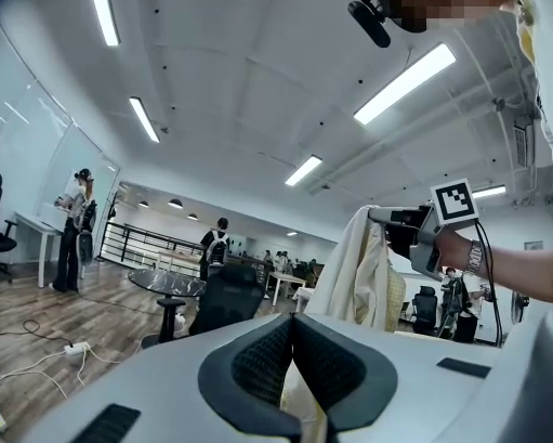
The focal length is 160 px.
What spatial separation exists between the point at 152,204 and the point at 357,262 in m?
7.599

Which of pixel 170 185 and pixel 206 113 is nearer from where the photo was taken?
pixel 206 113

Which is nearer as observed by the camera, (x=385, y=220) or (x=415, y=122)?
(x=385, y=220)

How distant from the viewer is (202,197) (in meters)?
5.015

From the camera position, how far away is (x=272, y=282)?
6.149 m

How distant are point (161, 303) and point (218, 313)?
53.7 cm

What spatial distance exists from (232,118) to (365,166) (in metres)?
3.615

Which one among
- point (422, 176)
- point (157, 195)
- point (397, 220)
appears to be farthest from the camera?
point (157, 195)

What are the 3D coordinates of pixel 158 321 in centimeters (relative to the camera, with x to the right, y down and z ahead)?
(-174.7, 140.1, 186.0)

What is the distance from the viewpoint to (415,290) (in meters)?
4.235

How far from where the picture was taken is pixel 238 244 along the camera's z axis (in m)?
6.738

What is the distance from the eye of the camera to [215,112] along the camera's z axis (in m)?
3.624

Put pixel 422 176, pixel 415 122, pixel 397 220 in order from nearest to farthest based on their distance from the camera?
1. pixel 397 220
2. pixel 415 122
3. pixel 422 176

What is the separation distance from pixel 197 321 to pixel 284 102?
389.0cm

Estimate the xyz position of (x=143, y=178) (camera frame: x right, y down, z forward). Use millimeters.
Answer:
(-4281, -1442, 4468)

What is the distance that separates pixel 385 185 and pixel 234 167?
15.979 ft

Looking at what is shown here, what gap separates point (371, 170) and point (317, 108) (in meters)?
2.178

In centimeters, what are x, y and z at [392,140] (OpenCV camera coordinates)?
(241.8, -178.9, 282.1)

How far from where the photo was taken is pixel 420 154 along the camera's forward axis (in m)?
2.712

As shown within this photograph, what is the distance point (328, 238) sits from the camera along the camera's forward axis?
20.508ft

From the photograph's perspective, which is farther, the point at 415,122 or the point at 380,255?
the point at 415,122

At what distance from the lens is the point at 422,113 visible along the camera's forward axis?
1954 millimetres

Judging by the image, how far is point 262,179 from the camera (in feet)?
18.612
